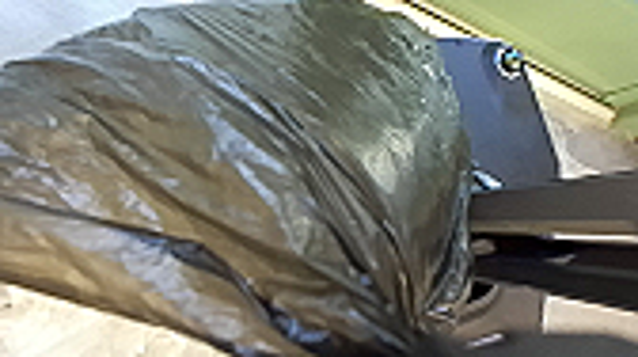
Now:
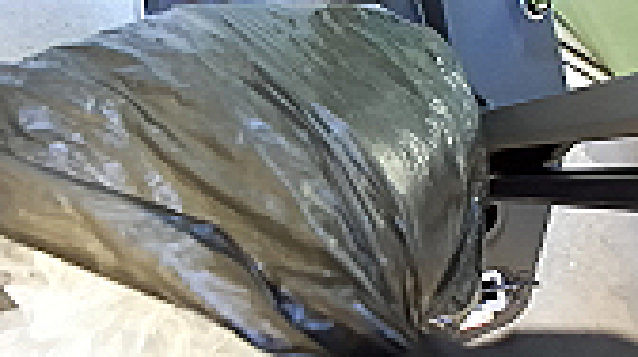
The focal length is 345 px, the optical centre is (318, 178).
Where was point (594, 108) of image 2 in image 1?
[577, 208]
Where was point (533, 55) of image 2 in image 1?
[514, 112]
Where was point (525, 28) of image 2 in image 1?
[503, 86]
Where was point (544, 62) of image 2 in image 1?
[526, 119]
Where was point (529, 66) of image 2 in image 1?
[511, 123]
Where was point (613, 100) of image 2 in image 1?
[595, 203]
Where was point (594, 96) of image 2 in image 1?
[576, 197]
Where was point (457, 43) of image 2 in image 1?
hidden
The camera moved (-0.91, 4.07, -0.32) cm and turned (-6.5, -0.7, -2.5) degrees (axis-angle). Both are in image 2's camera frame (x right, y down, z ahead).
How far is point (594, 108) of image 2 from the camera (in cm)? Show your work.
In image 1: (577, 208)
Lens distortion: small
Corrected for the turn = (577, 208) rotated by (6.5, 0.7, 2.5) degrees = (582, 180)
Disparity in y = 180 - 108 = 72 px
Pixels from centre = 180 - 178 = 2 px
Depth = (focal length * move down - pixels from centre * move ahead) / disparity = (345 * 4.07 - 2 * (-0.32)) / 72 = (1404.15 - (-0.64)) / 72 = 1404.79 / 72 = 19.5 cm
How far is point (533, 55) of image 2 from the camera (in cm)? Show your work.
In image 1: (514, 112)
Lens distortion: small
Corrected for the turn = (514, 112) rotated by (6.5, 0.7, 2.5) degrees = (529, 79)
Disparity in y = 79 - 55 = 24 px
Pixels from centre = 79 - 178 = -99 px
Depth = (focal length * move down - pixels from centre * move ahead) / disparity = (345 * 4.07 - (-99) * (-0.32)) / 24 = (1404.15 - 31.68) / 24 = 1372.47 / 24 = 57.2 cm
